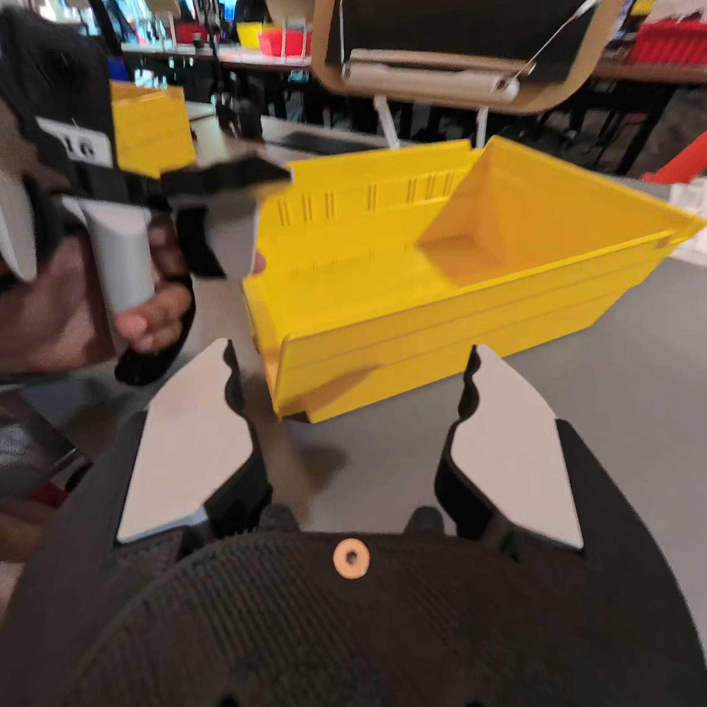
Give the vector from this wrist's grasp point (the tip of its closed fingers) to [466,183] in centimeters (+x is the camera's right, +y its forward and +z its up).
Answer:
(12.7, 18.8, 18.3)

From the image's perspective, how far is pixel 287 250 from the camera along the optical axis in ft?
1.030

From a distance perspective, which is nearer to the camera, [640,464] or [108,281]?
[108,281]

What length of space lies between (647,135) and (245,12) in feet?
9.378

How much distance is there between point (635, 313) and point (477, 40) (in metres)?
0.330

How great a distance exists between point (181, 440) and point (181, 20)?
326.5 cm

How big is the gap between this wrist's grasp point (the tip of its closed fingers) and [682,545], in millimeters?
213

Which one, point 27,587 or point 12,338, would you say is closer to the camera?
point 27,587

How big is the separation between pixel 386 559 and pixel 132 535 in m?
0.048

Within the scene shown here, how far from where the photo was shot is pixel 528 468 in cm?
7.1

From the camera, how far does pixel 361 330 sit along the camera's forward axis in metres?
0.144

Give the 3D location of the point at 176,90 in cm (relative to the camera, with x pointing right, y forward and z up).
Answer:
(-29.3, 49.0, 43.5)

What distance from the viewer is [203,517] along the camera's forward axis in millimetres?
60

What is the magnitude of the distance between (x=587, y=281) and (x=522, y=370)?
0.079 meters

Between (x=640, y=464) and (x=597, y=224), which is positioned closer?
(x=640, y=464)

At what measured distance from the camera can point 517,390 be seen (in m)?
0.096

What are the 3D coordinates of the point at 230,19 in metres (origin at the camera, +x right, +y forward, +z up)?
(-0.963, 2.319, 2.609)

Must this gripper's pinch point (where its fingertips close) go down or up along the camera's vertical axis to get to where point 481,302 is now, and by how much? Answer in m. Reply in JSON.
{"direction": "up", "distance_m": 0.021}

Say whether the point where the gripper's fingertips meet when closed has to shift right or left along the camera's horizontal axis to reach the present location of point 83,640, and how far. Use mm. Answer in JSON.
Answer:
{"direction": "left", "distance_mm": 40}

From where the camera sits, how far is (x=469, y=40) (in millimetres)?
320

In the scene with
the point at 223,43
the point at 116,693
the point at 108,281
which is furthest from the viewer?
the point at 223,43

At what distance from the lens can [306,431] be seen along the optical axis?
0.675 feet

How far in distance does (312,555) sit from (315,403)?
13.6 cm

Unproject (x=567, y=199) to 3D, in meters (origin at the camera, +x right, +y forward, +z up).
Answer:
(0.188, 0.260, 0.135)

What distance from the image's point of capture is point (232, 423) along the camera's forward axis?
0.266 feet

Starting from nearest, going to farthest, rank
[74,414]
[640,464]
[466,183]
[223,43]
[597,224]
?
[640,464]
[74,414]
[597,224]
[466,183]
[223,43]

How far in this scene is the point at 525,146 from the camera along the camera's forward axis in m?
2.942
